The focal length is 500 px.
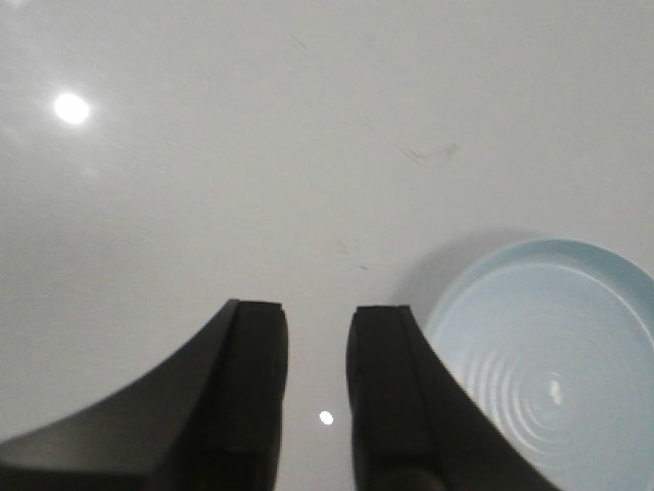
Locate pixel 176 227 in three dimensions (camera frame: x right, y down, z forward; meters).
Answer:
(-0.085, 0.003, 0.282)

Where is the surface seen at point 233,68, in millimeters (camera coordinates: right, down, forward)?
(-56, -92, 299)

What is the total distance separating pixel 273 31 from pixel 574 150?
206mm

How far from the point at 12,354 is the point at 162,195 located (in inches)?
4.37

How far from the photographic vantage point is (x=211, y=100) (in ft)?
0.967

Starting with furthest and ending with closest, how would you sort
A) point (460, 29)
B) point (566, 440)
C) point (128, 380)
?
point (460, 29)
point (566, 440)
point (128, 380)

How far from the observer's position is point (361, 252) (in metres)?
0.296

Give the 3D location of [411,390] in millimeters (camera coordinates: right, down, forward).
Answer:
(14, 28, 85)

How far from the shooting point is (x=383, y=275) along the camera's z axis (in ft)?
0.972

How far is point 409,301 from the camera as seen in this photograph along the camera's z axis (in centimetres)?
29.6

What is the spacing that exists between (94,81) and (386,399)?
27.1cm

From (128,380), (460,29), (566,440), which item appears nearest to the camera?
(128,380)

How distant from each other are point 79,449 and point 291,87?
265 millimetres

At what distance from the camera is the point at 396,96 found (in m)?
0.313

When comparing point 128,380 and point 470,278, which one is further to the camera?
point 470,278

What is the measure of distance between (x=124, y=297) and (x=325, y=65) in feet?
0.584

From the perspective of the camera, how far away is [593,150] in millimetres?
329

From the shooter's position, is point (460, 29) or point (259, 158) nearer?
point (259, 158)

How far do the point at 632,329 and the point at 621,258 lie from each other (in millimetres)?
45

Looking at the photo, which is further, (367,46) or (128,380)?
(367,46)

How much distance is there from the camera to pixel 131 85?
0.289 meters

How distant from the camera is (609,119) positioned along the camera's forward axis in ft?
1.097

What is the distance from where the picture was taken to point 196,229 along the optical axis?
28.4 centimetres
